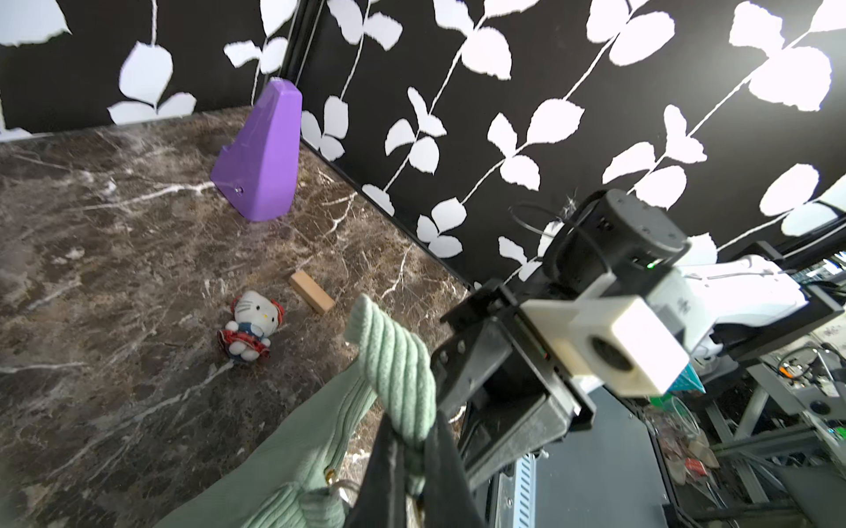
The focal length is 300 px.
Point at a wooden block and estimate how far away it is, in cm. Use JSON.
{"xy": [309, 290], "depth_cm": 46.0}
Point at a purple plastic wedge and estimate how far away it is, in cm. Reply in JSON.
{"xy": [254, 173], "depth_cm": 44.7}
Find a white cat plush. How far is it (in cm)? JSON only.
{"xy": [257, 312], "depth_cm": 36.7}
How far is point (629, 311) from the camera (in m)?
0.106
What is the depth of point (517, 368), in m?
0.171
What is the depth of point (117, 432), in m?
0.273
